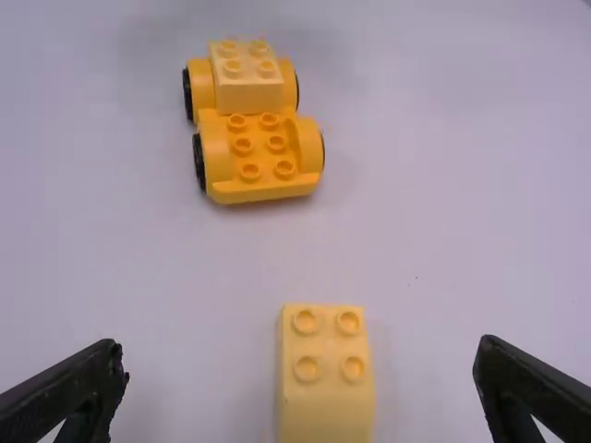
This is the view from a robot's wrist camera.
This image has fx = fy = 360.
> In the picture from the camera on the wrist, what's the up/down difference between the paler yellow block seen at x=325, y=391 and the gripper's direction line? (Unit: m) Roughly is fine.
The paler yellow block seen at x=325, y=391 is 0.03 meters down.
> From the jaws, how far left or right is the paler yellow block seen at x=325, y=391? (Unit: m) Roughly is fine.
Approximately 0.01 meters to the right.
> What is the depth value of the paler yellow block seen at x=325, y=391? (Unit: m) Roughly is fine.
Around 0.12 meters.
